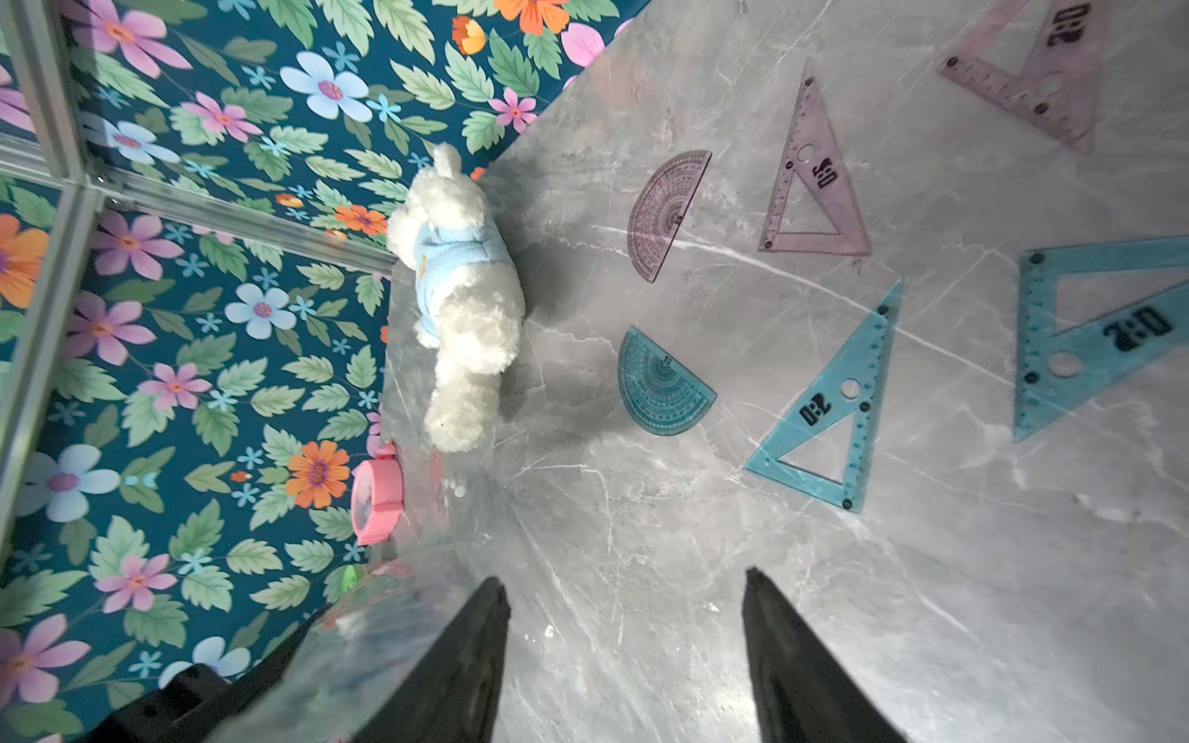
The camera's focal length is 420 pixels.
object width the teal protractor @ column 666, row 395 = 6 cm.
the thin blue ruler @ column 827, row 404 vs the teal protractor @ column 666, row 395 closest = The thin blue ruler.
